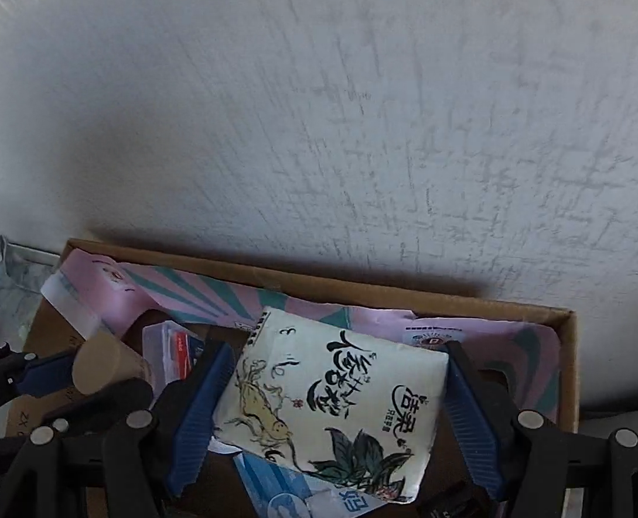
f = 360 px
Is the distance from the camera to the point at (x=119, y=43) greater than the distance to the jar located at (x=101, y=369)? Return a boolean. False
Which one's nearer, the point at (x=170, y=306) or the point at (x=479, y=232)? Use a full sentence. Looking at the point at (x=170, y=306) and the point at (x=479, y=232), what sits nearer the lens is the point at (x=479, y=232).
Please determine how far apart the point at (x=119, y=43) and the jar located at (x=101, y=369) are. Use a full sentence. The vector from the point at (x=119, y=43) to the jar located at (x=101, y=369) has a length of 14.2cm.
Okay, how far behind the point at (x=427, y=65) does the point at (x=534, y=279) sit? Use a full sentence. The point at (x=534, y=279) is more remote from the camera than the point at (x=427, y=65) by 5.8cm.
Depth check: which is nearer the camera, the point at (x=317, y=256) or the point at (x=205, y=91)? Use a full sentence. Comparing how far the point at (x=317, y=256) and the point at (x=205, y=91) are from the camera, the nearer is the point at (x=205, y=91).
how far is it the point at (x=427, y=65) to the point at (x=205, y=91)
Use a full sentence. From the point at (x=427, y=65) to the point at (x=205, y=91) it is 6.7cm.
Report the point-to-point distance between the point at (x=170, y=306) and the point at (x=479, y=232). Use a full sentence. The segment joining the point at (x=170, y=306) and the point at (x=479, y=232) has a length of 21.6cm.
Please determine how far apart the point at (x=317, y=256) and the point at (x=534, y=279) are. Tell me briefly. Straight-line distance, the point at (x=317, y=256) to the point at (x=534, y=279): 9.9cm.
